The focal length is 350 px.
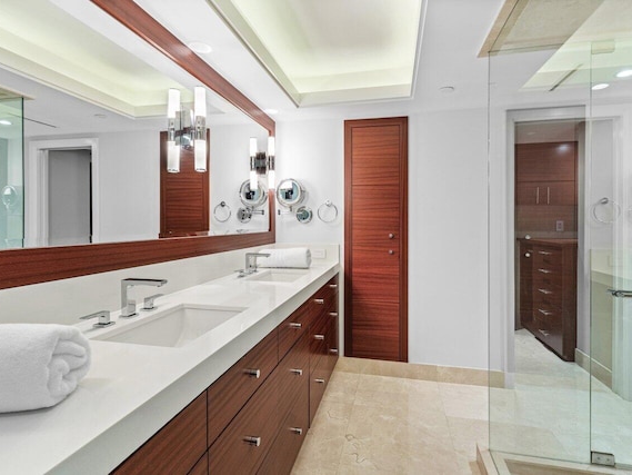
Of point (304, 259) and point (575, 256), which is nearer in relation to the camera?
point (575, 256)

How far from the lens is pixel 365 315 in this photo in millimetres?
2999

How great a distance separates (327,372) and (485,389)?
4.05 feet

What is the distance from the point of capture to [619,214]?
1783mm

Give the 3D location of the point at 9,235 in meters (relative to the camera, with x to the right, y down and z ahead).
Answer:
(-0.89, -0.01, 1.01)

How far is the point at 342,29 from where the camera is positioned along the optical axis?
2.13 metres

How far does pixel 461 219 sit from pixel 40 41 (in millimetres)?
2712

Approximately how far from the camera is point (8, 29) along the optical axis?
964 millimetres

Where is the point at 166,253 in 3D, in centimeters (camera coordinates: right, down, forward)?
(-73, 8, 172)

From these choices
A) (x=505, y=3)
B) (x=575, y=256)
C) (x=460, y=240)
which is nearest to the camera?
(x=505, y=3)

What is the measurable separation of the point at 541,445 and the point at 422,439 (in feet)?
1.95

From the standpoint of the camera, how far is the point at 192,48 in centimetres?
178

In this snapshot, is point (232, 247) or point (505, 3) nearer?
point (505, 3)

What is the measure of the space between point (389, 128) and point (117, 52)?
2079 mm

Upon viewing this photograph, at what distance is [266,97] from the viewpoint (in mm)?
2500

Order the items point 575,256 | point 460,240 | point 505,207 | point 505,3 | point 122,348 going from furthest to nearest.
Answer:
point 460,240, point 505,207, point 575,256, point 505,3, point 122,348

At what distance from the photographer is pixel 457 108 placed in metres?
2.79

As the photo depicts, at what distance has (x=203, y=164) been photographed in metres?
2.11

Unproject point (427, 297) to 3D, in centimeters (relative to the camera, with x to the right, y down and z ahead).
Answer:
(91, 49, 291)

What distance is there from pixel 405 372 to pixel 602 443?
1.31m

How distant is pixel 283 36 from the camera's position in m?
2.20

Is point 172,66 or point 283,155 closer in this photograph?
point 172,66

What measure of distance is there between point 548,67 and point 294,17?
140 centimetres
